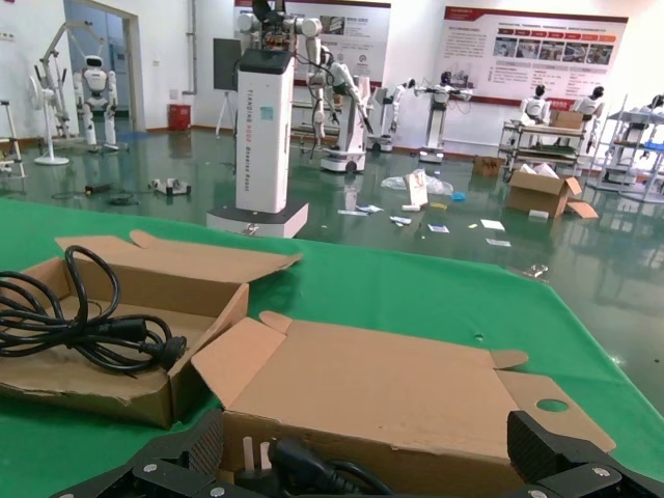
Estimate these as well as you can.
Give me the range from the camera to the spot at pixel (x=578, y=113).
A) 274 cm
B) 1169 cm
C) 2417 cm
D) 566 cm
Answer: D)
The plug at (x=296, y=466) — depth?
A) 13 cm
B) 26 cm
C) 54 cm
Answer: B)
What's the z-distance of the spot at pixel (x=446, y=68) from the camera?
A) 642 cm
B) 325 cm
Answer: A)
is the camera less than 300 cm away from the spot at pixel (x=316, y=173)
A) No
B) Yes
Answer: A)
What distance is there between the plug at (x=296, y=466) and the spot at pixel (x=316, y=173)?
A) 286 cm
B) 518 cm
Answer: B)
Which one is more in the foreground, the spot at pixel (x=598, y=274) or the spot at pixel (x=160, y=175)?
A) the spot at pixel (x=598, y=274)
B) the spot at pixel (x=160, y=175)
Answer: A)
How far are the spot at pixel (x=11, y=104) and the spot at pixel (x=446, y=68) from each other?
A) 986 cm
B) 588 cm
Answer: B)
